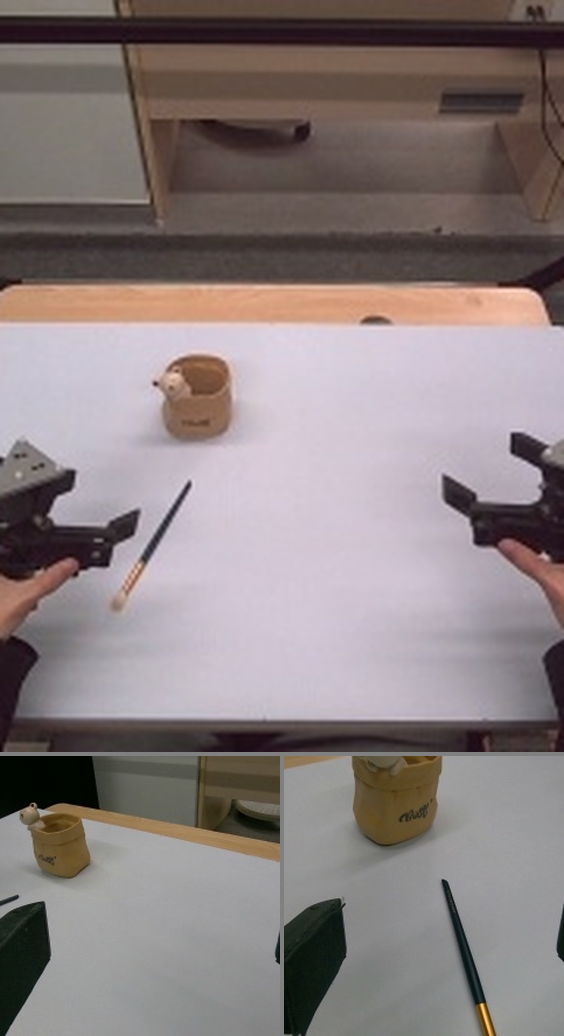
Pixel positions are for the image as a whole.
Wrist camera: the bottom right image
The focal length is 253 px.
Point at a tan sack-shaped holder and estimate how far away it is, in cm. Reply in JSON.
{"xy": [394, 801], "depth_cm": 21.0}
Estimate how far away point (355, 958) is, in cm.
17.8
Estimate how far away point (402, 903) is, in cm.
20.9
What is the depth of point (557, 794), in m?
0.337
